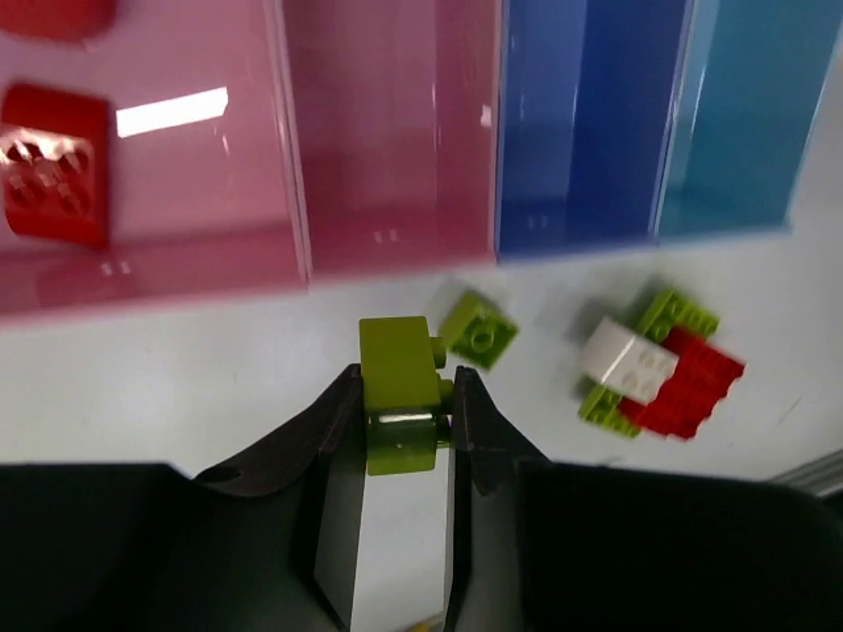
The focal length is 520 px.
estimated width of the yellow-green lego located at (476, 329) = 37 millimetres
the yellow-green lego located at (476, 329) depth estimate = 282 millimetres
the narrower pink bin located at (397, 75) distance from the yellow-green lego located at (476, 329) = 132 millimetres
